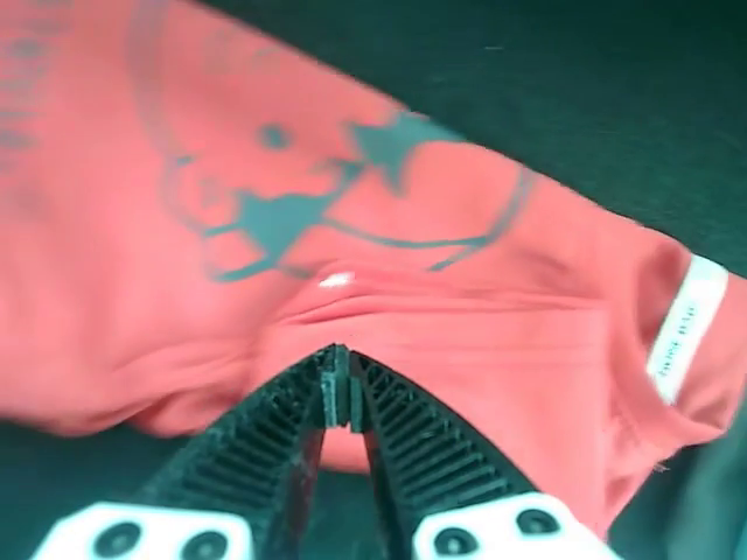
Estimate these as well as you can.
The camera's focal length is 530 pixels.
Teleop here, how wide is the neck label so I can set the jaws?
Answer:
Around 0.5 inches.
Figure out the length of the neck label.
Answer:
Around 1.9 inches.
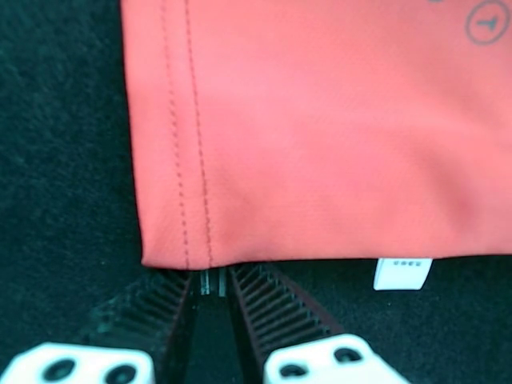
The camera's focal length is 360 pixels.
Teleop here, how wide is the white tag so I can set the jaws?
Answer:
Around 0.7 inches.
